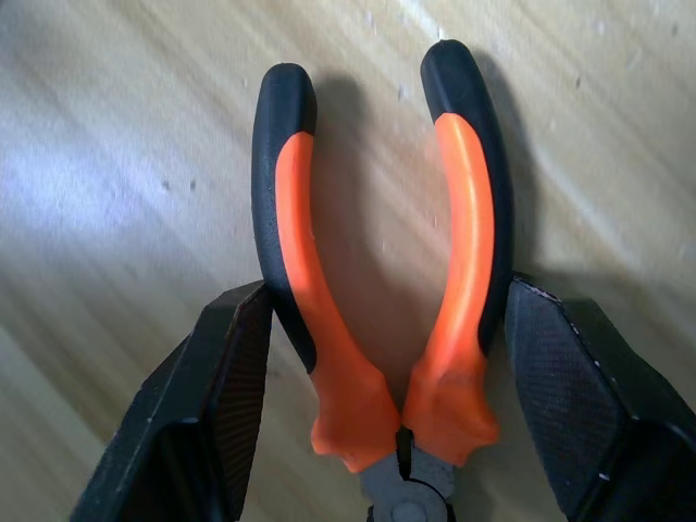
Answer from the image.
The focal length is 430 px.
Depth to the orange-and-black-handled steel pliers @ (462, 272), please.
9.4 cm

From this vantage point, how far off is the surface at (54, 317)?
11.9 cm

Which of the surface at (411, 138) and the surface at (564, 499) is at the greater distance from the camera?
the surface at (411, 138)

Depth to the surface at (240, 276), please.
11.4 cm

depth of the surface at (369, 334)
11.0 cm

